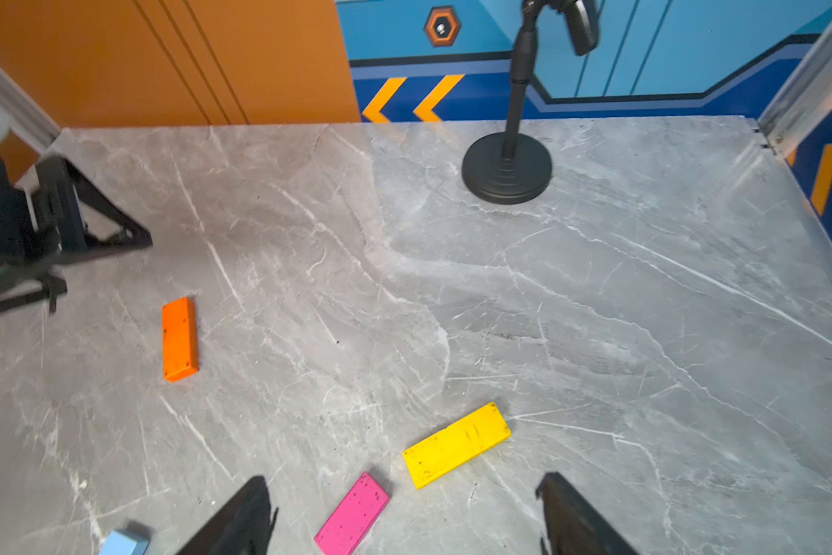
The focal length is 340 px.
What is the true length of the yellow block @ [457, 445], not its size in pixels?
Estimated 9.0 cm.
Using depth, how far is the yellow block @ [457, 445] from the pink block @ [353, 520]?
Just about 10.0 cm.
Which is more close to camera, the yellow block @ [457, 445] or the round black stand?
The yellow block sits closer.
Distance of the pink block @ [353, 520] from the lens?
27.4 cm.
